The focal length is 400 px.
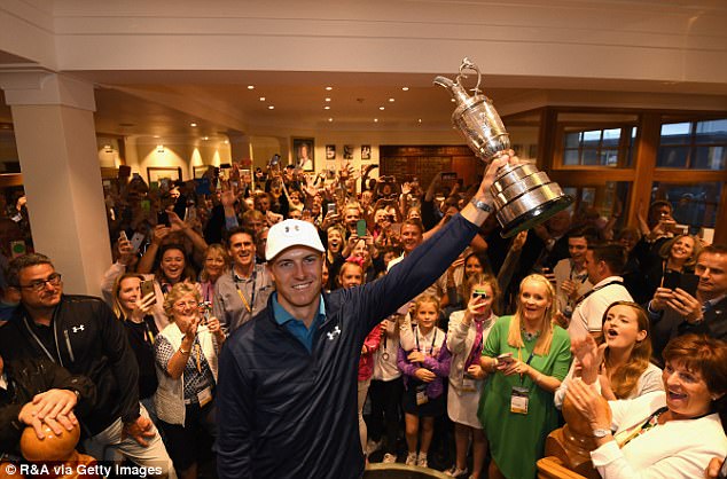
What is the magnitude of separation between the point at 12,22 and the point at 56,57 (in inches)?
18.3

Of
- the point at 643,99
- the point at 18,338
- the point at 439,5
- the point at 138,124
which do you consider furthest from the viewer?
the point at 138,124

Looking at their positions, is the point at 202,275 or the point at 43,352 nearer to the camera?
the point at 43,352

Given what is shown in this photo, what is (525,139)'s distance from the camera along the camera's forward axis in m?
6.96

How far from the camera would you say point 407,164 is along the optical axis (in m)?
13.7

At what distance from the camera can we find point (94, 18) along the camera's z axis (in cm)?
301

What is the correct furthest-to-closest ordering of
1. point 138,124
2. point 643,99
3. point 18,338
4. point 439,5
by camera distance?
point 138,124
point 643,99
point 439,5
point 18,338

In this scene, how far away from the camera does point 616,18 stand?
3.35 m

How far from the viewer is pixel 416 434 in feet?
9.44

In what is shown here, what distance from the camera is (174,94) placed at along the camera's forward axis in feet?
19.3

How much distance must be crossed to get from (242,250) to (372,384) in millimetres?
1376

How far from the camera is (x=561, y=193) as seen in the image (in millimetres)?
1430

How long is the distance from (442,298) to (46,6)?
373cm

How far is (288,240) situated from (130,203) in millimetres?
5070

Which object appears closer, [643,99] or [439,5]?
[439,5]

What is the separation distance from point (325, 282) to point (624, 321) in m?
2.05

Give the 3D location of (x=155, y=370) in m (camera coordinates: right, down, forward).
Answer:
(-1.20, 0.76, 2.31)

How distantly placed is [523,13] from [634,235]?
2544 mm

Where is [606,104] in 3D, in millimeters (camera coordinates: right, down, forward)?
(3418, -1899, 5625)

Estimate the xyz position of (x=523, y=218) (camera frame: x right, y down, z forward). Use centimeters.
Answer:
(55, -7, 137)

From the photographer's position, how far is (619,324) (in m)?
1.94

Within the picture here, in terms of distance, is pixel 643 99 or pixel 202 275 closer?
pixel 202 275

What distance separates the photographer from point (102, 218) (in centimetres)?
352
